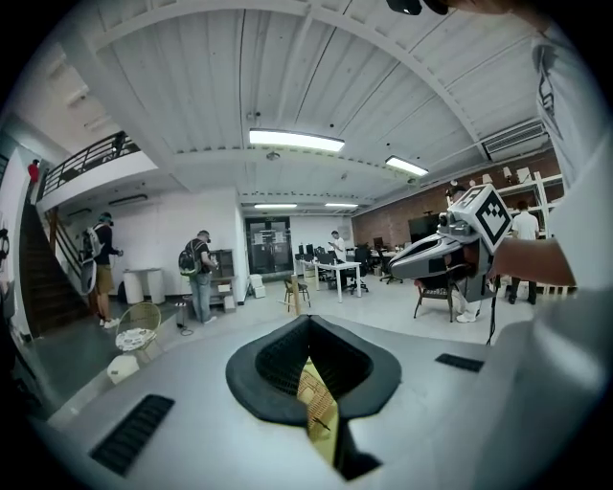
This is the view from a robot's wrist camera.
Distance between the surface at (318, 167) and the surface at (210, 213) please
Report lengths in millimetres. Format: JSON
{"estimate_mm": 2636}
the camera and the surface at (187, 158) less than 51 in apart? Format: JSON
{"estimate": false}
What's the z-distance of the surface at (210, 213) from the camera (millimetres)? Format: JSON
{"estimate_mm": 2904}
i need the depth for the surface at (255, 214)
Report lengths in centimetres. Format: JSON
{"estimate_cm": 496.6}
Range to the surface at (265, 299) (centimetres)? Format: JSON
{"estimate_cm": 336.9}
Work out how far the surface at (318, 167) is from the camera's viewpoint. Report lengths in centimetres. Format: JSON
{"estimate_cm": 288.3}
